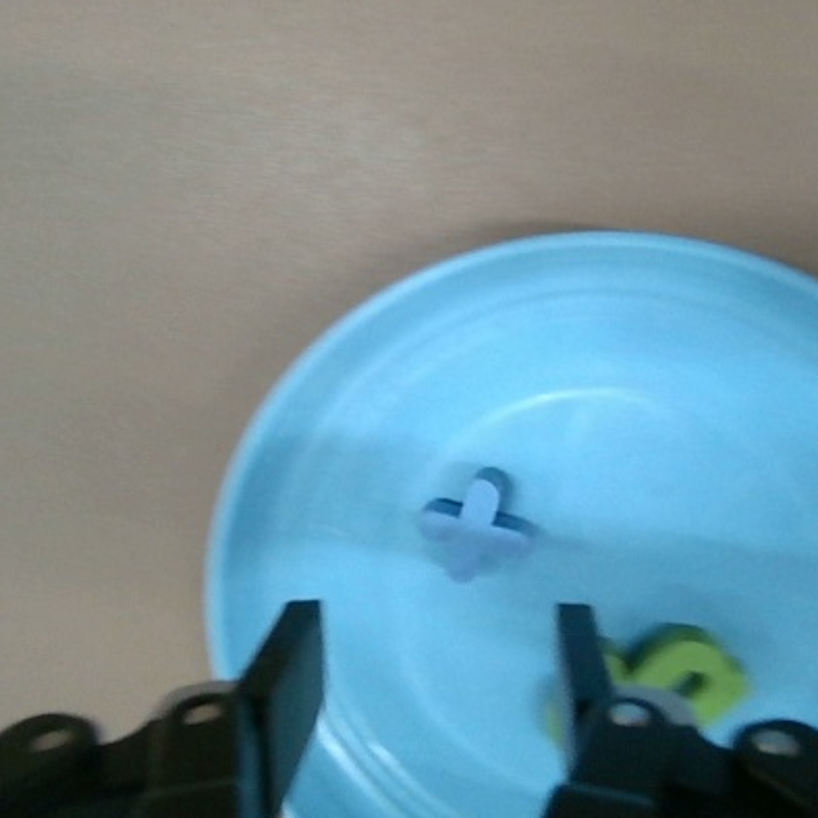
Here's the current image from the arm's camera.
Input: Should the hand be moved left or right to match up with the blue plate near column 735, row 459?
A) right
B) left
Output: A
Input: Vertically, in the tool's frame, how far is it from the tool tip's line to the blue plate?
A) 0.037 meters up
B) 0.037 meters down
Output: A
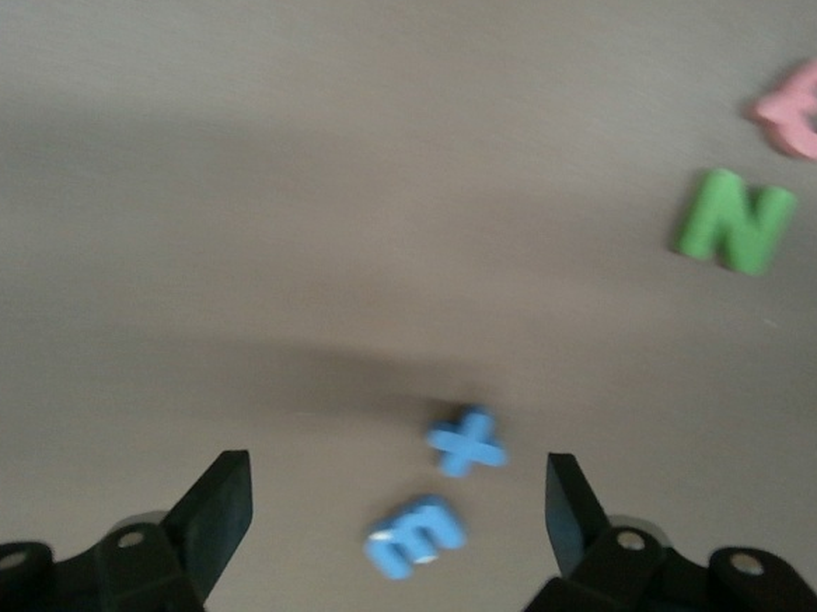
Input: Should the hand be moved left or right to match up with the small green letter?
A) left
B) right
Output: B
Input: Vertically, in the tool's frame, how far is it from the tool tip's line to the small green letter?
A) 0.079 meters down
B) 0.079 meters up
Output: B
